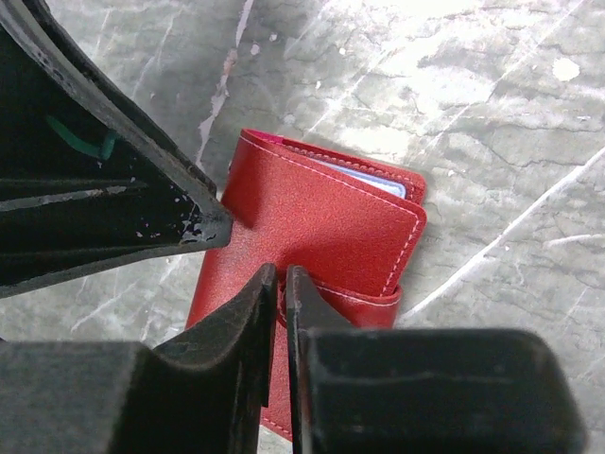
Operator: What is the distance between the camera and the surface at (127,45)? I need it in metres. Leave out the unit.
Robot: 0.182
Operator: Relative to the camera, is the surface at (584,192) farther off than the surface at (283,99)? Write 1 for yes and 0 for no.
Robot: 0
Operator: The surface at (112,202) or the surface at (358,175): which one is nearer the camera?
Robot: surface at (112,202)
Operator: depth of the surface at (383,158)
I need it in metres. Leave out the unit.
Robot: 0.156
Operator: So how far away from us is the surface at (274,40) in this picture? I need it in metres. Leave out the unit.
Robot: 0.162
